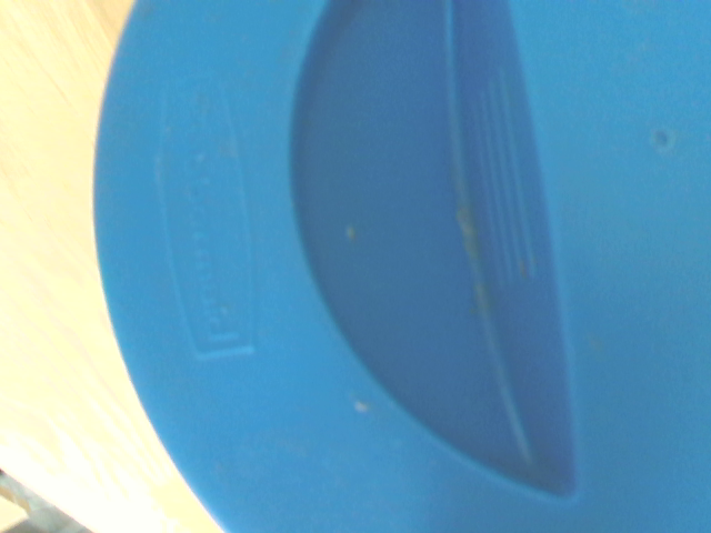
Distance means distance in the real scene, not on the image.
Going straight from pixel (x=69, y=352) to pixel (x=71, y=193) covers 11.5 cm.
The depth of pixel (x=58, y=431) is 45.1 cm.
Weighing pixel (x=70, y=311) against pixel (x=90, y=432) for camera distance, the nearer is pixel (x=70, y=311).
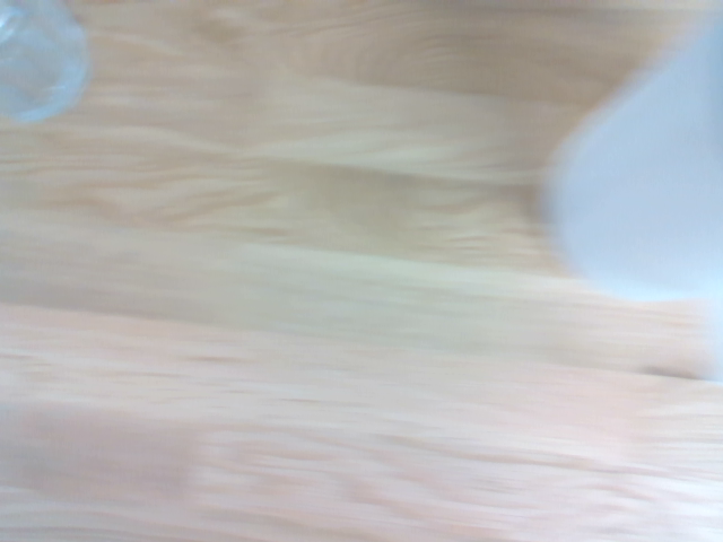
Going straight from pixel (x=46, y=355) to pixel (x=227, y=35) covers 21.1 cm.
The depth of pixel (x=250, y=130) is 40.0 cm.
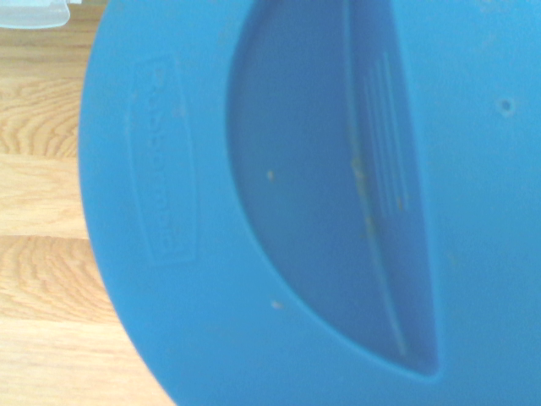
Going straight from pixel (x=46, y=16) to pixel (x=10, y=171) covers 9.7 cm.
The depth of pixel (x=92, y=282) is 31.8 cm.
